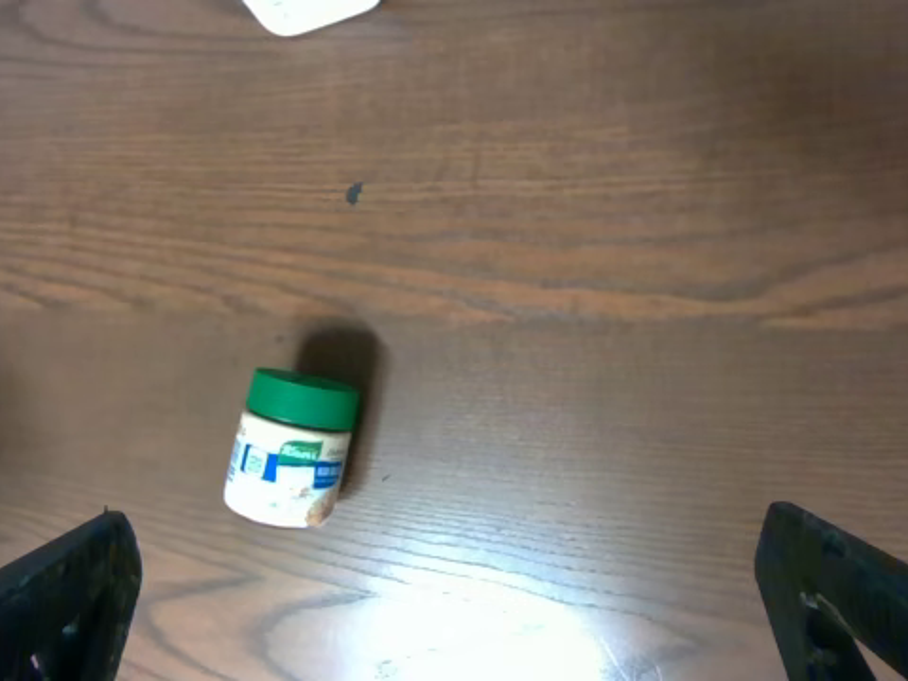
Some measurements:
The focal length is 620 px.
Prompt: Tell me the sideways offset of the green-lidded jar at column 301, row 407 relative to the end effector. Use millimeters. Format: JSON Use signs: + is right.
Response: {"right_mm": -78}

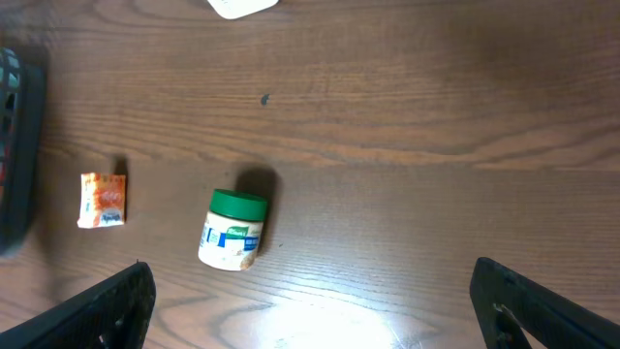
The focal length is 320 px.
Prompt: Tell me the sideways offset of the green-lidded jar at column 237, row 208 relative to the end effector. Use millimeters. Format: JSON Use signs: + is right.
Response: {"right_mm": -78}

